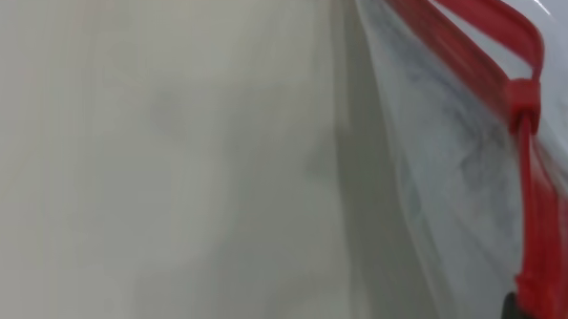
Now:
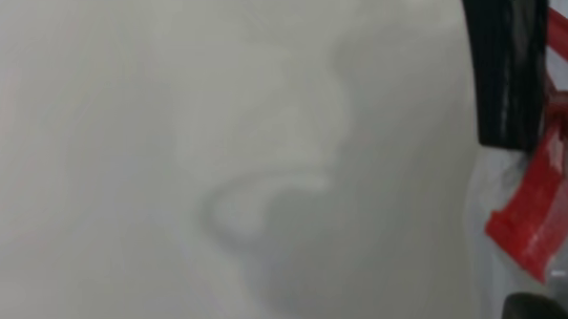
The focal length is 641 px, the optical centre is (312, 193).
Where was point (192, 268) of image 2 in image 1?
[134, 75]
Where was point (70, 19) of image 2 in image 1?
out of view
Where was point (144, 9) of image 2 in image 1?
out of view
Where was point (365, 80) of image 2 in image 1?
out of view
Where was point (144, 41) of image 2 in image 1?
out of view
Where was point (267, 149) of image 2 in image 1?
out of view
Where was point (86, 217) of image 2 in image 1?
[19, 31]
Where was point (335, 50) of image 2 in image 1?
out of view
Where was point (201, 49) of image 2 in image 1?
out of view
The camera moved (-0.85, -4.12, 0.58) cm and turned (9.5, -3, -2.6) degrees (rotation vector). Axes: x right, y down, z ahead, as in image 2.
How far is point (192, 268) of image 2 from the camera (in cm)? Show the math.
In image 1: (134, 75)
Lens distortion: small
With the camera's turn undone = (134, 75) rotated by (-9.5, 3, 2.6) degrees = (175, 176)
Parallax in y = 176 - 268 = -92 px
Pixels from centre = 176 - 193 = -17 px
Depth = (focal length * move down - pixels from centre * move ahead) / parallax = (641 * (-4.12) - (-17) * 0.58) / (-92) = (-2640.92 - (-9.86)) / (-92) = -2631.06 / (-92) = 28.6 cm
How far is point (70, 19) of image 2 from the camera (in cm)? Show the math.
In image 1: out of view, so can't triangulate
Depth by eye ≈ 38.5 cm
